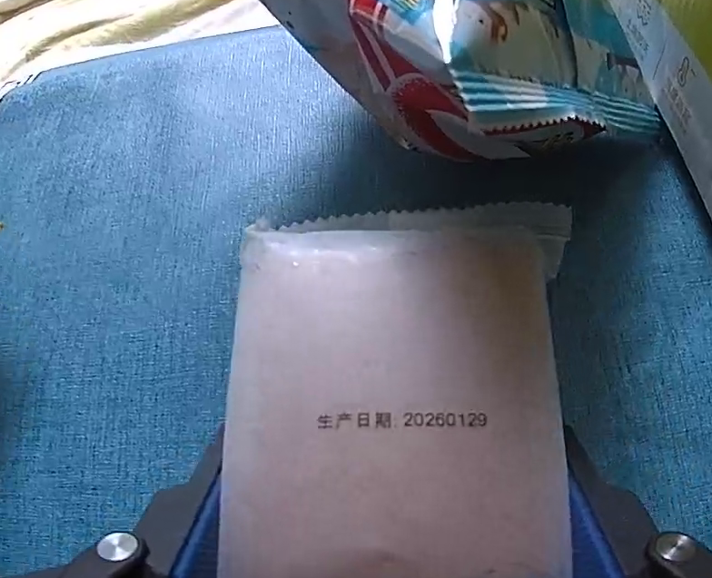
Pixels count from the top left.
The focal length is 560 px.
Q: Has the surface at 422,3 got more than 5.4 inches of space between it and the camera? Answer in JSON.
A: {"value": false}
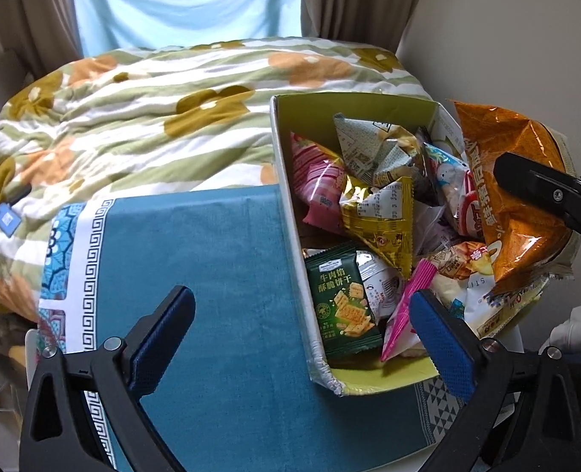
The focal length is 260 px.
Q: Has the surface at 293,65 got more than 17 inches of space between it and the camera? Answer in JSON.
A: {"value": true}
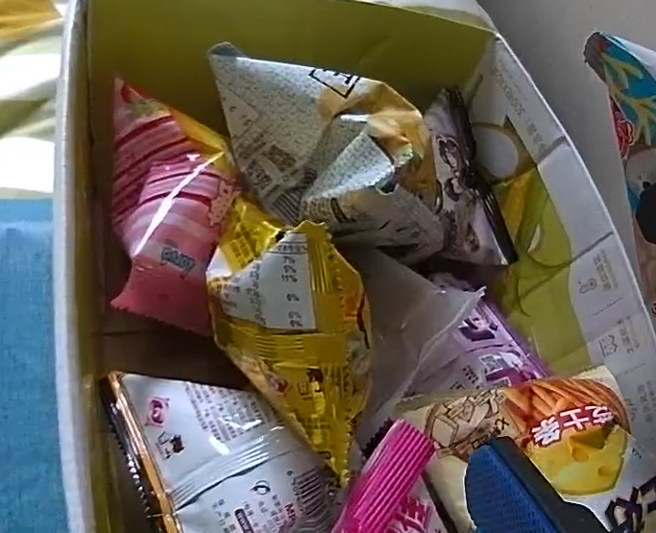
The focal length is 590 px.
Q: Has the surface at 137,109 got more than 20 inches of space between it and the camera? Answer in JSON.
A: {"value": false}
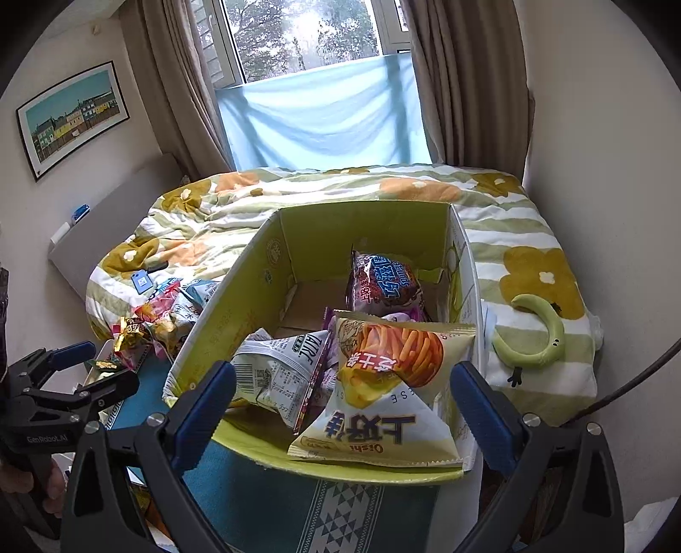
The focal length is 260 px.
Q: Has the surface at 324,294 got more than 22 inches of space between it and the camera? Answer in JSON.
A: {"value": false}
